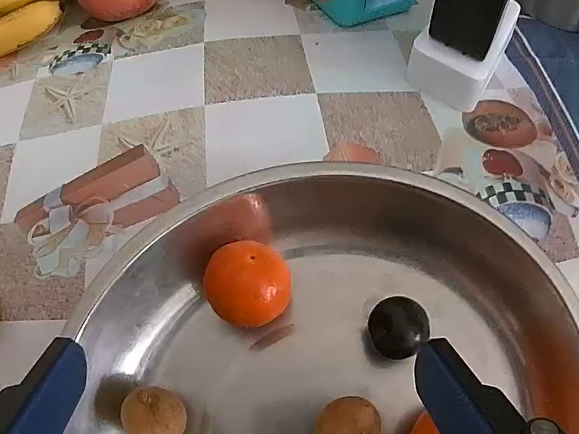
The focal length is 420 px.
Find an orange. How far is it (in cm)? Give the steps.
Location: (247, 278)
Edge pixels: (203, 283), (290, 283)
Size in the image = 290 - 203 = 87 px
Actual size ≈ 3.5 cm
Distance = focal length · actual size / size in the image = 420 · 3.5 / 87 = 16.9 cm
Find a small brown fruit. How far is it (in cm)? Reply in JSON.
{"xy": [346, 430], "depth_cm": 13.9}
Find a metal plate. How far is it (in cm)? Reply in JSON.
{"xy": [361, 234], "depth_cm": 18.8}
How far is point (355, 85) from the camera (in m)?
0.240
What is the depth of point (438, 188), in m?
0.167
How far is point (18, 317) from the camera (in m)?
0.198
